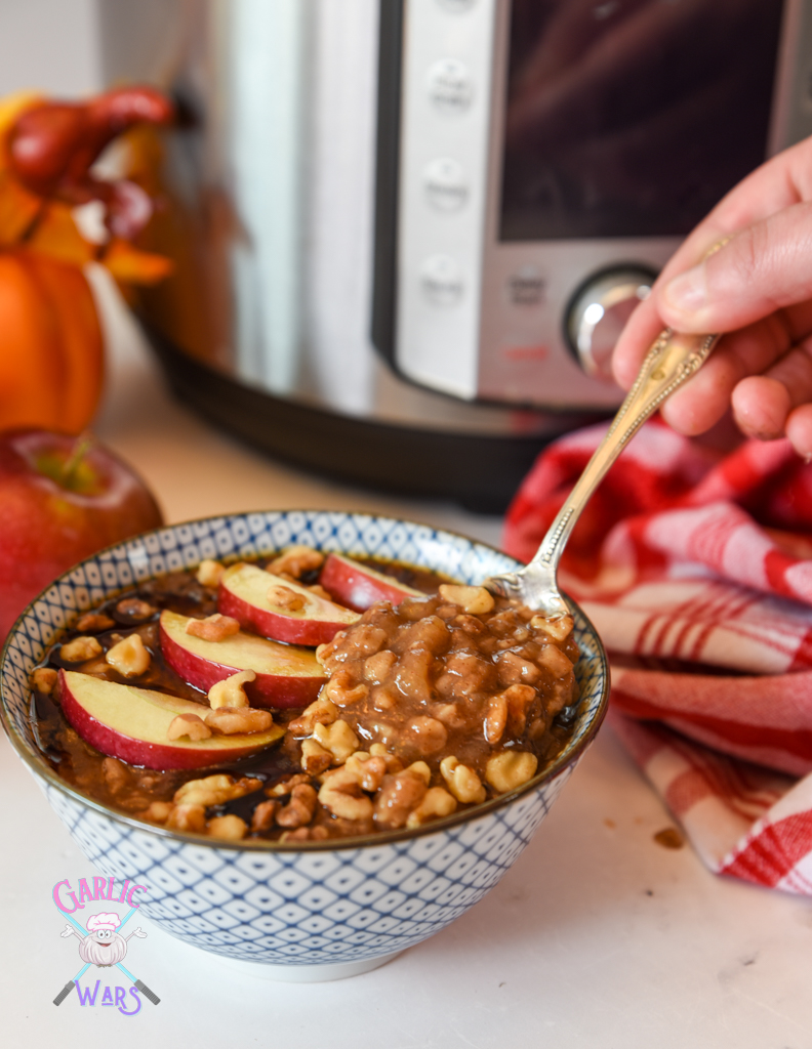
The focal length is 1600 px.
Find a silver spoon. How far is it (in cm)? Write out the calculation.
Pixel: (621, 431)
Edges: (520, 599), (688, 335)
Apparent size = sqrt((688 - 520)**2 + (599 - 335)**2) = 313 px
Physical size ~ 7.8 cm
Distance from the camera = focal length * physical size / apparent size = 1600 * 7.8 / 313 = 39.9 cm
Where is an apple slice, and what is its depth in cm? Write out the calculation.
Pixel: (145, 725)
Edges: (61, 700), (267, 746)
Apparent size = sqrt((267 - 61)**2 + (746 - 700)**2) = 211 px
Physical size ~ 4.4 cm
Distance from the camera = focal length * physical size / apparent size = 1600 * 4.4 / 211 = 33.4 cm
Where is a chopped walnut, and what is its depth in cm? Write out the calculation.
Pixel: (214, 790)
Edges: (172, 798), (261, 783)
Apparent size = sqrt((261 - 172)**2 + (798 - 783)**2) = 90 px
Physical size ~ 1.8 cm
Distance from the camera = focal length * physical size / apparent size = 1600 * 1.8 / 90 = 32.0 cm
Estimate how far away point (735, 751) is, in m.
0.401
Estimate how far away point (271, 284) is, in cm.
48.9
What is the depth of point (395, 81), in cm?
43.8
